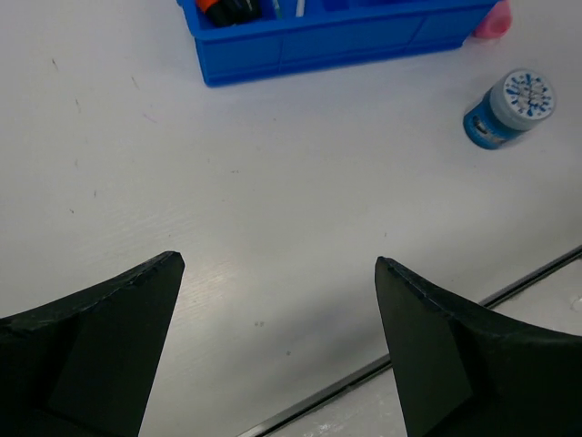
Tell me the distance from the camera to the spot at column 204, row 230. Approximately 36.5 cm.
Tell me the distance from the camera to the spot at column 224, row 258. Approximately 36.2 cm.
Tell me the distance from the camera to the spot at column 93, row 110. Approximately 37.9 cm.
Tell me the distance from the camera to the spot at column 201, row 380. Approximately 33.4 cm.
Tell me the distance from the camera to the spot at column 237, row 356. Approximately 34.3 cm.
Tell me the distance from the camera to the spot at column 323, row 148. Approximately 40.3 cm.
